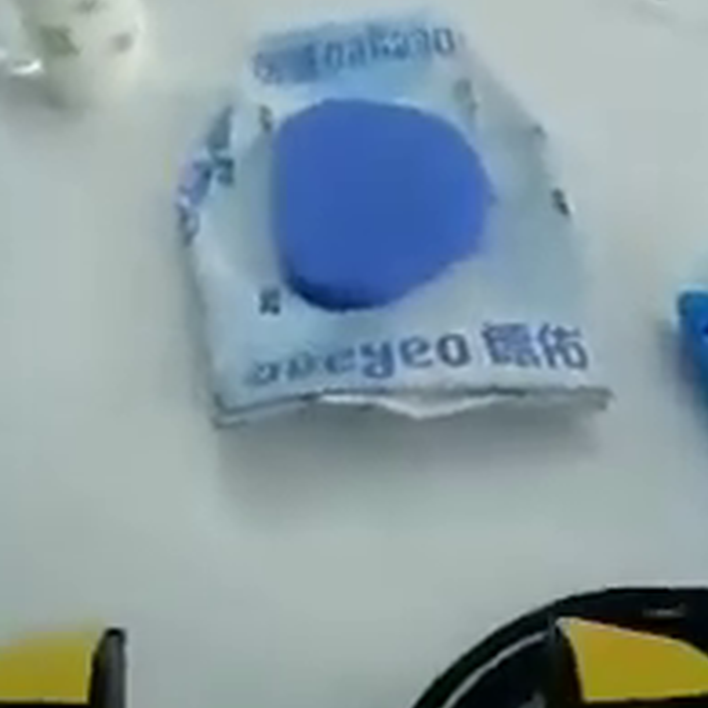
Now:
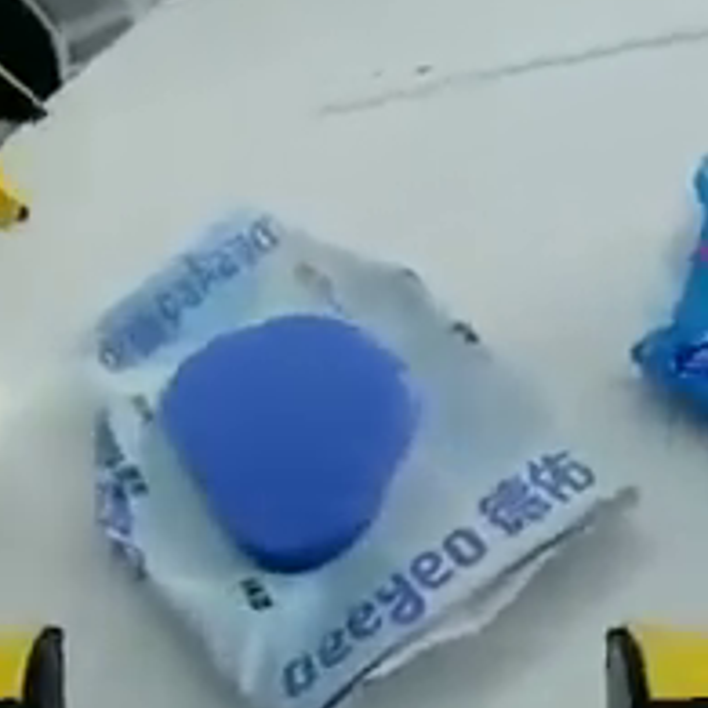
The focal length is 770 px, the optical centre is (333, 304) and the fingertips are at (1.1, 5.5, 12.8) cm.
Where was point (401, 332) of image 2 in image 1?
[509, 175]
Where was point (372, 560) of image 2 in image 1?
[375, 323]
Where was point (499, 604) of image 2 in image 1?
[451, 408]
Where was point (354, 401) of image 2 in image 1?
[437, 203]
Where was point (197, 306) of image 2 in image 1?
[358, 67]
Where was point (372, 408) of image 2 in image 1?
[448, 217]
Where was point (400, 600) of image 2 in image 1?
[378, 360]
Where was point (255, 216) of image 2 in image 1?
[447, 22]
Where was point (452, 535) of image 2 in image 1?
[448, 336]
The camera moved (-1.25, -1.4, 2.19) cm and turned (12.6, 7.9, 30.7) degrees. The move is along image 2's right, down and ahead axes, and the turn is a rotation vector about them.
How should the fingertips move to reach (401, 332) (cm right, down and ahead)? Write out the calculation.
Same point in image 1: (509, 175)
Lens distortion: small
Corrected for the turn = (509, 175) rotated by (-12.6, -7.9, -30.7) degrees = (359, 297)
Parallax in x = 359 - 401 = -42 px
Pixels from centre = 359 - 333 = 26 px
Depth = (focal length × move right - pixels from centre × move ahead) / parallax = (770 × (-1.25) - 26 × 2.19) / (-42) = (-962.5 - 56.94) / (-42) = -1019.44 / (-42) = 24.3 cm
Right of the camera = (x - centre x) × depth / focal length = (401 - 333) × 24.3 / 770 = 2.1 cm
Down from the camera = (y - centre y) × depth / focal length = (332 - 304) × 24.3 / 770 = 0.9 cm
From the fingertips = (right, down, depth) - fingertips = (2.1, 0.9, 24.3) - (1.1, 5.5, 12.8) = (1.0, -4.6, 11.5) cm
Is that point where the fingertips would close? no
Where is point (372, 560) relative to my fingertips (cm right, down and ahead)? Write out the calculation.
Same point in image 1: (375, 323)
Lens distortion: too large to triangulate
Depth ≈ 18.6 cm
Right of the camera ≈ 1.0 cm
Down from the camera ≈ 6.5 cm
From the fingertips = (right, down, depth) - fingertips = (1.0, 6.5, 18.6) - (1.1, 5.5, 12.8) = (-0.1, 1.0, 5.8) cm
Is that point where the fingertips would close? no
